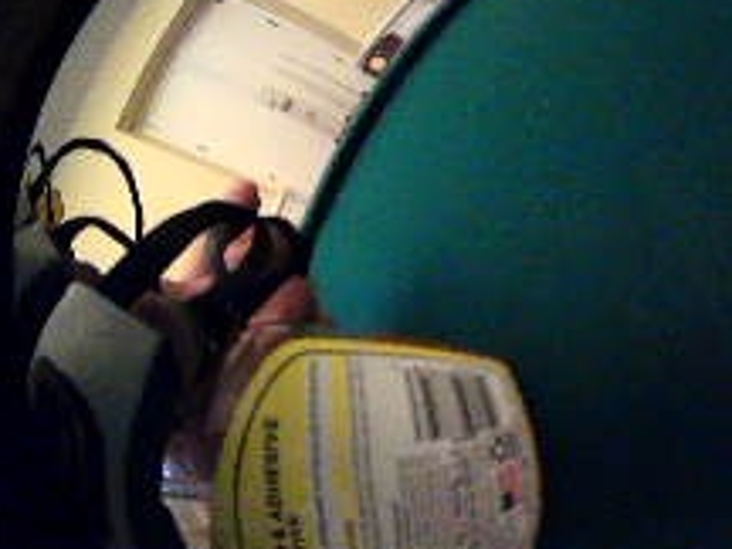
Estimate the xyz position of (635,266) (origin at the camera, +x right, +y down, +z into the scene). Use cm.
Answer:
(9.8, -0.1, 6.8)

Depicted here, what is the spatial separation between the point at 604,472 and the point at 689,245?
91mm

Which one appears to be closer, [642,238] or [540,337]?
[642,238]

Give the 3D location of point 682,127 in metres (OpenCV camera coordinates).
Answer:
(0.129, -0.064, 0.049)

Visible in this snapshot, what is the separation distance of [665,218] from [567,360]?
0.233 feet

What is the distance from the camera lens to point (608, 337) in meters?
0.073

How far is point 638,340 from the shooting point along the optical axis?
6.1 cm

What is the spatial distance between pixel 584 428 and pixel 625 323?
0.044 meters

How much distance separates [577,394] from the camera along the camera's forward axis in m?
0.077

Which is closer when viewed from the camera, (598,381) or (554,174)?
(598,381)

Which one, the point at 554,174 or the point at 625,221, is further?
the point at 554,174

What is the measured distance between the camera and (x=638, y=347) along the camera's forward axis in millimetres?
61

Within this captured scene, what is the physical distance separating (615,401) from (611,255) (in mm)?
59

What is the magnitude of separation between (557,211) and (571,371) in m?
0.076

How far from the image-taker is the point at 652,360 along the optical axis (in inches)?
2.14

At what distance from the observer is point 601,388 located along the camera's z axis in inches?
2.74

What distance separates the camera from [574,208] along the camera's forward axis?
99 millimetres

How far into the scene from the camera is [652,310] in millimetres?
59

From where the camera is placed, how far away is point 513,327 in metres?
0.116

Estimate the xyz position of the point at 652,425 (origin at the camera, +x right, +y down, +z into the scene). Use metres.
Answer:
(0.087, 0.056, 0.047)

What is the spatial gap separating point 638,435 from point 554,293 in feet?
0.233
